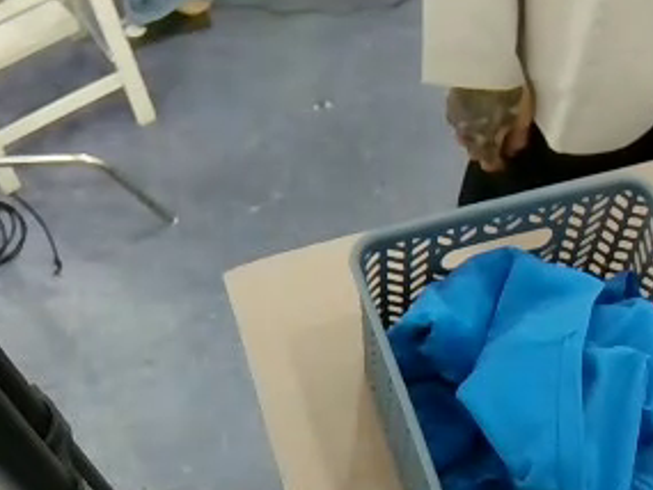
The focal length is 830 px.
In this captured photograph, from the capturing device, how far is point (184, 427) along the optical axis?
1507mm

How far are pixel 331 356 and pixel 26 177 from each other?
1.476 m

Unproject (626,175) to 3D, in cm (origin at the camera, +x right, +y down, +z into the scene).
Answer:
(20.7, -5.1, 54.9)

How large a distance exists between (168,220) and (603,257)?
1314 millimetres

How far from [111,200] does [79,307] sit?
28.7cm

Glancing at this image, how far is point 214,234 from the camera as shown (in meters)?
1.765

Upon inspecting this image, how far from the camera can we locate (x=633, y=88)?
28.29 inches

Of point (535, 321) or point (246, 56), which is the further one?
point (246, 56)

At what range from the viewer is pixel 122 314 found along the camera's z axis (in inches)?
65.08

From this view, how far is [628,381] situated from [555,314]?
5.8 centimetres

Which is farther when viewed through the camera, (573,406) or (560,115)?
(560,115)

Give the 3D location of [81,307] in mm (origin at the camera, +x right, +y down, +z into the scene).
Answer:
(-505, 126, 1665)

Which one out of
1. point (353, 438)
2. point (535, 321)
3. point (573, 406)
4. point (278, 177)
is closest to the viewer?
point (573, 406)

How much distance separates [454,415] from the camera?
1.737 feet

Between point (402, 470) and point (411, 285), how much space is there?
12.4 cm

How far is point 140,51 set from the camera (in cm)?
212.6

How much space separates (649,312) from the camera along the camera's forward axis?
494 millimetres

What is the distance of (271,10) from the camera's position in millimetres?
2208

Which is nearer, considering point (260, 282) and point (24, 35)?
point (260, 282)

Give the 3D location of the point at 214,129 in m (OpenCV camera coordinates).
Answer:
(-0.260, -0.277, 1.947)

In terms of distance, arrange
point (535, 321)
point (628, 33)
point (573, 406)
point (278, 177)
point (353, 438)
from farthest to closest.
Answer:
point (278, 177) > point (628, 33) > point (353, 438) > point (535, 321) > point (573, 406)

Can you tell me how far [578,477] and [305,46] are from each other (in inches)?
71.81

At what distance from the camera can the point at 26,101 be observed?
203.2 centimetres
